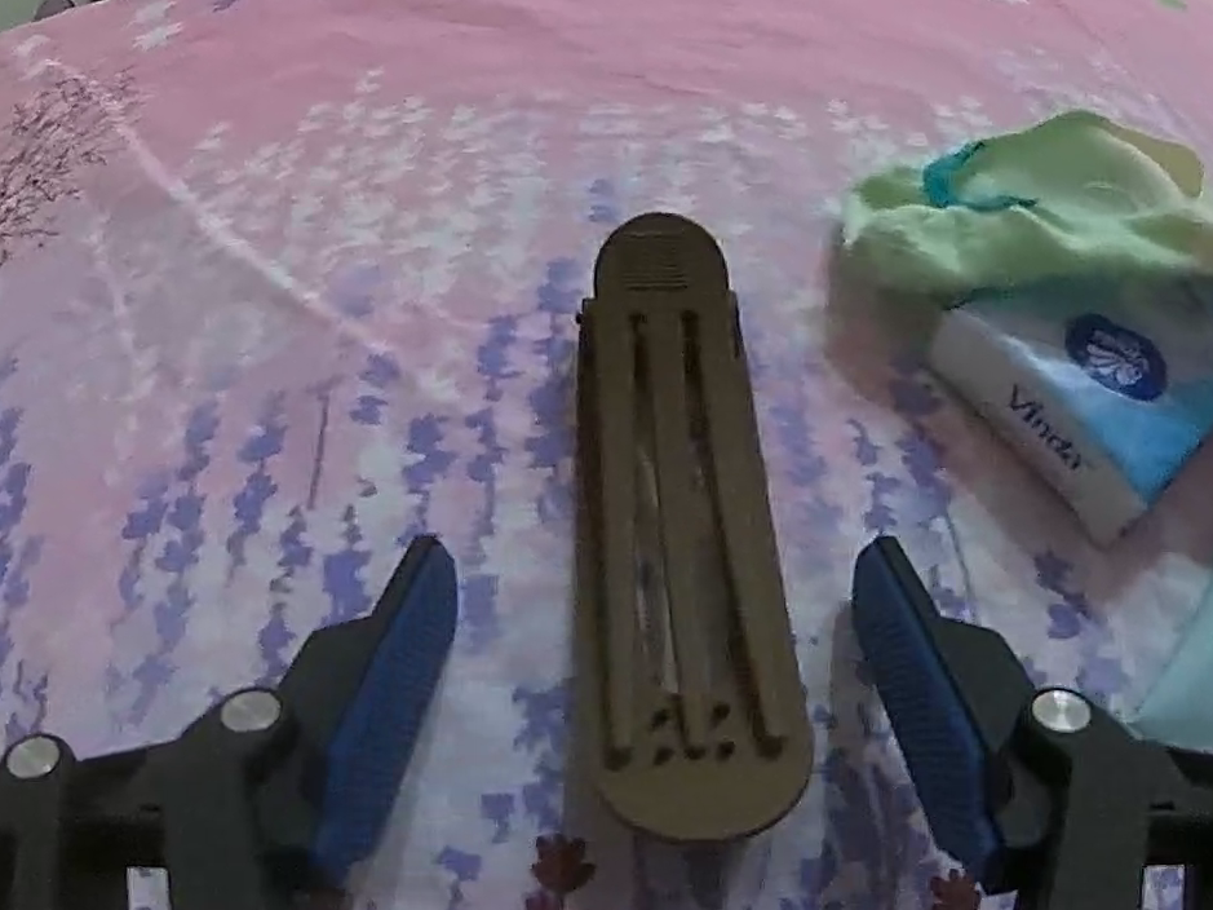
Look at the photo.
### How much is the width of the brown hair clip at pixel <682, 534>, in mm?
30 millimeters

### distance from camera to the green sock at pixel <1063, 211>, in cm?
13.6 centimeters

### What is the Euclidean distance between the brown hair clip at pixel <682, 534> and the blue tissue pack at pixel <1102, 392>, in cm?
7.7 centimeters

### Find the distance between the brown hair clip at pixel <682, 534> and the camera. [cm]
11.4 centimeters

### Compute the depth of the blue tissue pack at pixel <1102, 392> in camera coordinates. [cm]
12.4 centimeters

